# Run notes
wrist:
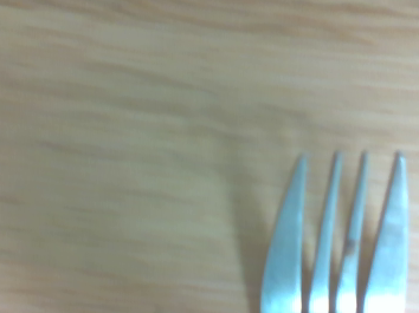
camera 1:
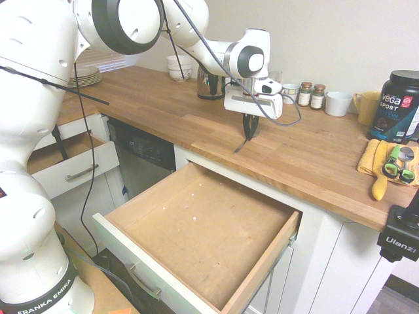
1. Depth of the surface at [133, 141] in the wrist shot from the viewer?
14.2 centimeters
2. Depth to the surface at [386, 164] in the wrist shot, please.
14.6 centimeters
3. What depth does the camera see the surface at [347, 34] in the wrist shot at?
14.6 centimeters
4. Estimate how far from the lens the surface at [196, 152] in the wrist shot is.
14.3 centimeters
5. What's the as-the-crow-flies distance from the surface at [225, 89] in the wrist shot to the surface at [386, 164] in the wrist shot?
3.6 centimeters
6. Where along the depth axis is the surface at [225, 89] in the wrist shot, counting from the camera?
14.4 centimeters
